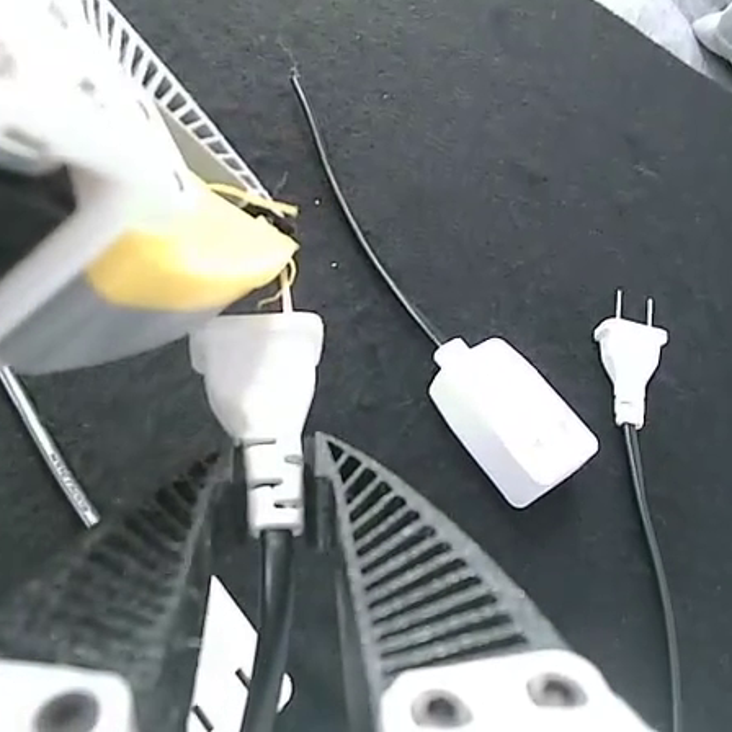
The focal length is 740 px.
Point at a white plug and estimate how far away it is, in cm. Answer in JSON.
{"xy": [515, 425], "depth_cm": 22.7}
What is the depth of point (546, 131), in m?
0.330
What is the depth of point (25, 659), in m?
0.077
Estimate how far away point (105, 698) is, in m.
0.070
